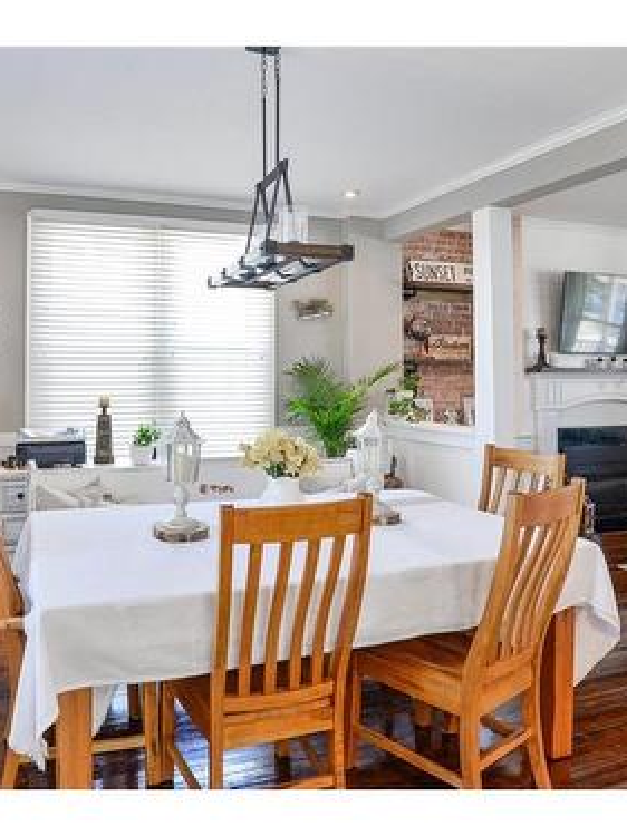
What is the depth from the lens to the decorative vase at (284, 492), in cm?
256.4
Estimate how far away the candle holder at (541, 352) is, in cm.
591.0
